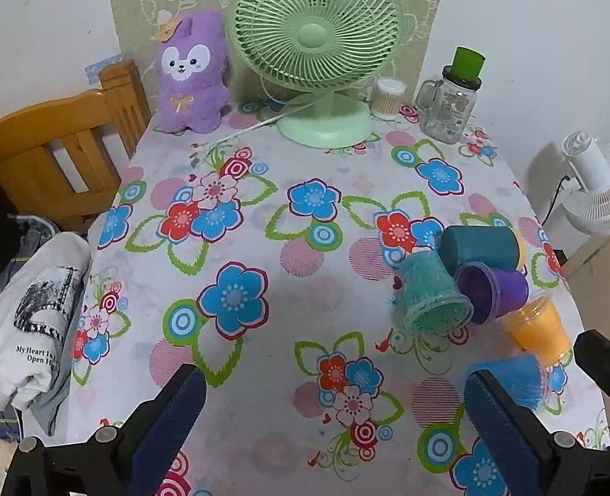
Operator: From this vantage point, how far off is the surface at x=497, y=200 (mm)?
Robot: 471 mm
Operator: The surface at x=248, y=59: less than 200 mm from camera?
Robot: No
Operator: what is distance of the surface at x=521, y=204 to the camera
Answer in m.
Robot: 0.470 m
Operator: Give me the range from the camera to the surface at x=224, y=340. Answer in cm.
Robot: 33.3 cm
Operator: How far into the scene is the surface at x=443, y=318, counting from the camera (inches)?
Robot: 12.7 in
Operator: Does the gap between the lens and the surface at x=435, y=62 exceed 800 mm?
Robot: No
